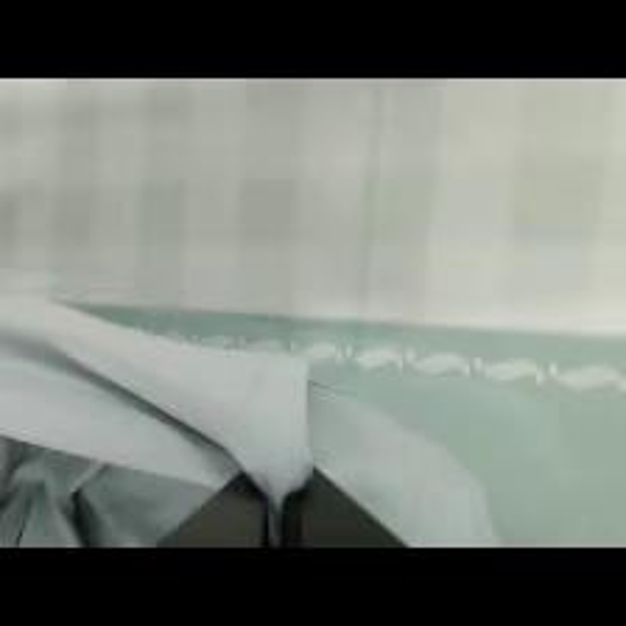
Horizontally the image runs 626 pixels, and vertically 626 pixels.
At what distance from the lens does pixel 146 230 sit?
43.3 centimetres

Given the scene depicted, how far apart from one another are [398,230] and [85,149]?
0.245 meters

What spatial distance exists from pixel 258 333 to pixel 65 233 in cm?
18.0

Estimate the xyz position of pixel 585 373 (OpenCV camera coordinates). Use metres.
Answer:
(0.147, 0.012, 0.301)

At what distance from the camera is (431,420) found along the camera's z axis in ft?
1.104

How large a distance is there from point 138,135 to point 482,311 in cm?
26.1

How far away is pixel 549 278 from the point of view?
0.310 m

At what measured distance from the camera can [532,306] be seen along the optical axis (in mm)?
313

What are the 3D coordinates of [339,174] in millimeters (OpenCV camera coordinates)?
(39, -99, 366)

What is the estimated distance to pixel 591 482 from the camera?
298 millimetres

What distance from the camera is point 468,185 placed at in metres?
0.331

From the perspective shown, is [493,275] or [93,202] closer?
[493,275]

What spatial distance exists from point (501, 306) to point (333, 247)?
3.89 inches

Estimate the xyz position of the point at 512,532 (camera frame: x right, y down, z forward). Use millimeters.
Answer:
(118, 91, 315)

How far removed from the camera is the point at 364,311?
1.169 ft

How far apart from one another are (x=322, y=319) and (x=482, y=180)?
4.43 inches

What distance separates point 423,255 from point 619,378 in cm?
11.1

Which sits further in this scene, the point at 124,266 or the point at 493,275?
the point at 124,266

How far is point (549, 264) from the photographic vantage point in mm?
310

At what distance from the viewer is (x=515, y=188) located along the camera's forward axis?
319 mm

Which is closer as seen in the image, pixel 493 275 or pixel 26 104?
pixel 493 275
